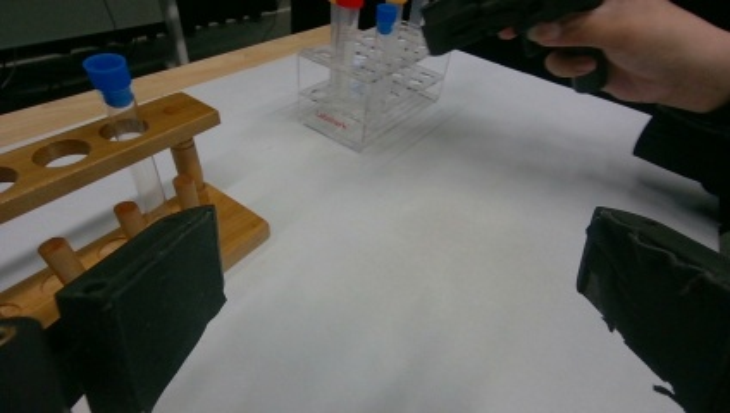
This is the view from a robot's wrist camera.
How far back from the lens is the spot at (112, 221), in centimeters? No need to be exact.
26 cm
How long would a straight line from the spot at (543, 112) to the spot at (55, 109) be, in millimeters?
541 mm
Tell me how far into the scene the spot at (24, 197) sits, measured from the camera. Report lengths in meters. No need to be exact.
0.15 m
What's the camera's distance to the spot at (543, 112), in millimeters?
450 mm
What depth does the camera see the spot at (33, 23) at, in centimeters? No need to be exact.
129 cm
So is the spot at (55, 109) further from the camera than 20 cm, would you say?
yes
